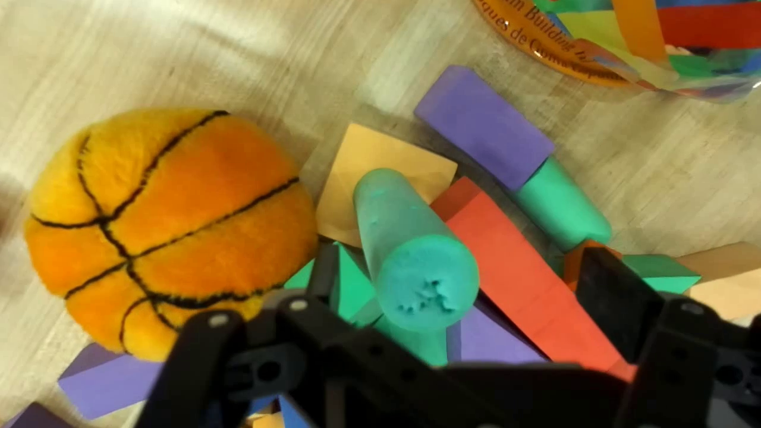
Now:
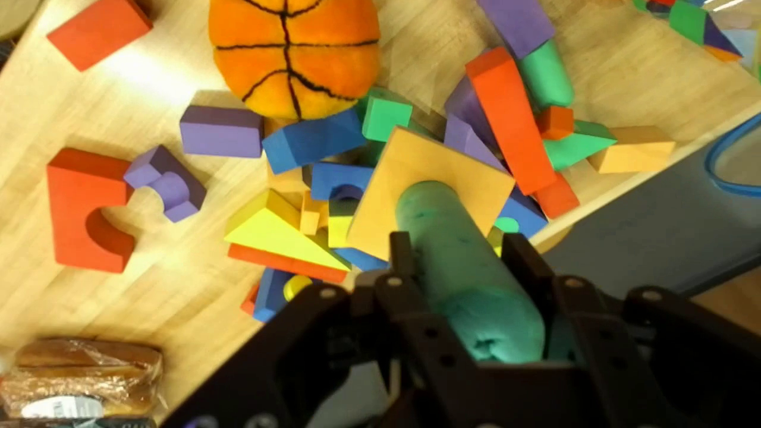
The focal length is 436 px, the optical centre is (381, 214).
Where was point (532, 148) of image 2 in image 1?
[573, 317]
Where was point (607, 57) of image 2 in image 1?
[639, 165]
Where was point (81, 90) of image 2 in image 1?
out of view
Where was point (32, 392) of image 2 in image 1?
out of view
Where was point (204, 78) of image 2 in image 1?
hidden
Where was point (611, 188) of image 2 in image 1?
hidden
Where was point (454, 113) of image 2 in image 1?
hidden
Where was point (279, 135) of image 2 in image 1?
hidden
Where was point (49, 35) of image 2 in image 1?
out of view
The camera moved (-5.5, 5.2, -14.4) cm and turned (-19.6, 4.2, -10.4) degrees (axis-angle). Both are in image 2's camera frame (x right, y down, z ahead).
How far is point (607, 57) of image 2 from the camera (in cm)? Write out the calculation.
In image 1: (639, 165)
Lens distortion: small
Without the rotation = (639, 165) rotated by (19.6, -4.2, 10.4) degrees = (635, 57)
Parallax in x = 635 - 607 = 28 px
Pixels from centre = 635 - 381 = 254 px
Depth = (focal length * move right - pixels from centre * move ahead) / parallax = (436 * (-5.5) - 254 * (-14.4)) / 28 = (-2398 - (-3657.6)) / 28 = 1259.6 / 28 = 45.0 cm
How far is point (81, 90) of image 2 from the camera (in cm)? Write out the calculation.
In image 1: out of view, so can't triangulate
Estimated depth: about 42.6 cm
